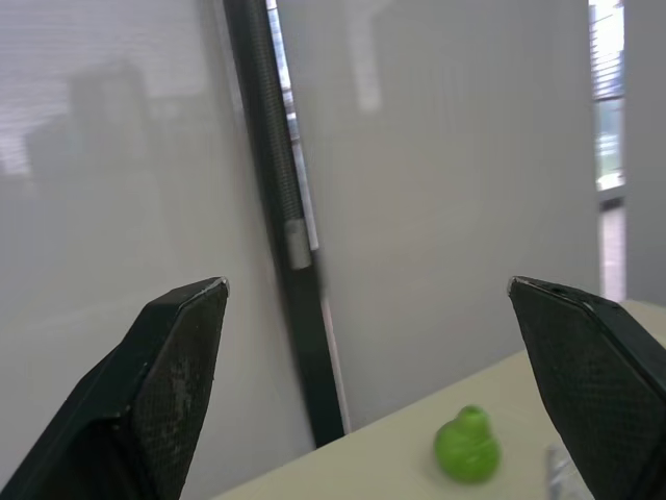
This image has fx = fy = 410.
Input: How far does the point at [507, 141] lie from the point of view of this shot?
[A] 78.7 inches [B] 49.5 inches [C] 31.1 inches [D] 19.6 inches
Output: C
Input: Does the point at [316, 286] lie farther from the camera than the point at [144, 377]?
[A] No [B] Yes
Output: B
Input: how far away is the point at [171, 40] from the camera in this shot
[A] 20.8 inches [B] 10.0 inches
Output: A
